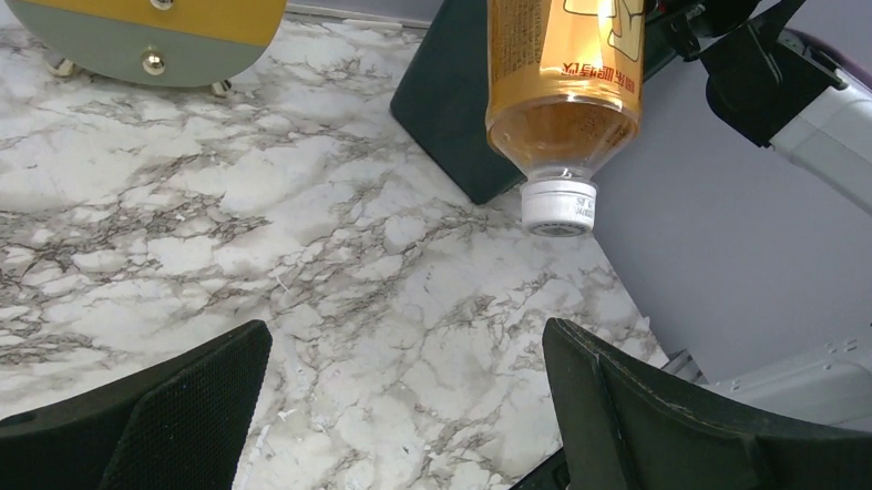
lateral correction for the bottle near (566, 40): right
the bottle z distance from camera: 0.19 m
